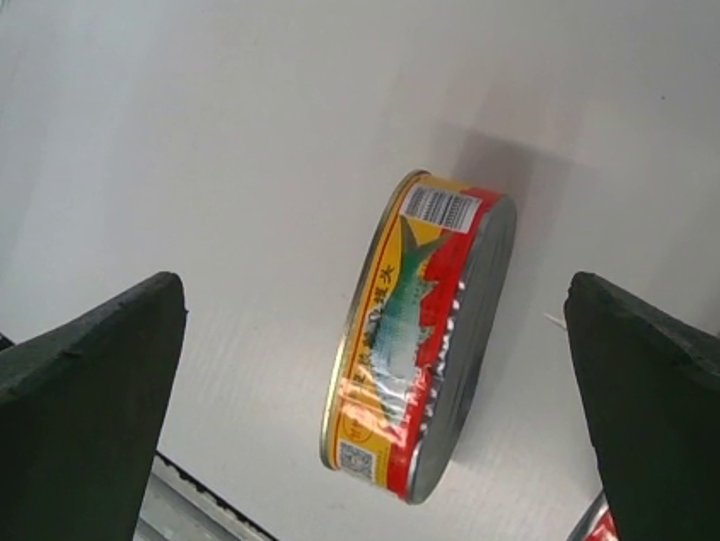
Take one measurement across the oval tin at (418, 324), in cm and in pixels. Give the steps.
True size: about 13.3 cm
Edges: (373, 483), (459, 182)
Size in pixels = sqrt((459 - 373)^2 + (483 - 182)^2) = 313 px
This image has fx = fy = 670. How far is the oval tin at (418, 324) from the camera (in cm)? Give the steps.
Distance from the camera = focal length * true size / size in pixels = 670 * 13.3 / 313 = 28.5 cm
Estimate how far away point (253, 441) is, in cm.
37.8
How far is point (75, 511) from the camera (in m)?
0.097
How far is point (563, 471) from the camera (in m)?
0.308
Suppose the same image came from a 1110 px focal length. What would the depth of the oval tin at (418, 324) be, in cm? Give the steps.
Distance from the camera = focal length * true size / size in pixels = 1110 * 13.3 / 313 = 47.2 cm
